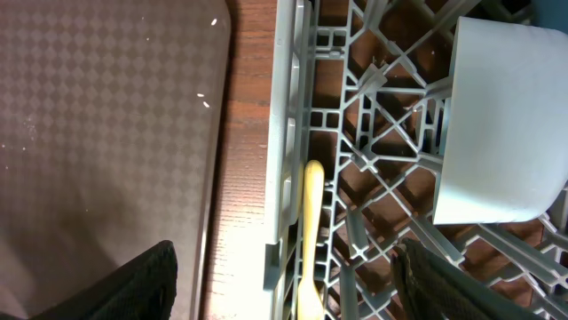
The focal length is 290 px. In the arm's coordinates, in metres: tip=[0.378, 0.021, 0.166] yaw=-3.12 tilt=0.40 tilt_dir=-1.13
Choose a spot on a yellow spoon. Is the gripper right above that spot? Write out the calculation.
Yellow spoon: at (306, 298)
Spot straight below the gripper: (312, 189)
Offset right in the picture ≈ -0.005 m
Offset up in the picture ≈ -0.102 m
Picture right, in the arm's axes = (cos(yaw), sin(yaw)) = (cos(-3.12), sin(-3.12)) = (-1.000, -0.022)
Picture up, in the arm's axes = (-sin(yaw), cos(yaw)) = (0.022, -1.000)
Move = offset right × picture right + offset up × picture up = -0.005 × (-1.000, -0.022) + (-0.102) × (0.022, -1.000) = (0.003, 0.102) m
Goal = tip + move = (0.378, 0.021) + (0.003, 0.102) = (0.381, 0.123) m
Distance to move = √(0.003² + 0.102²) = 0.102 m
Lined up (within 0.02 m)? 0.102 ≥ 0.02, so no
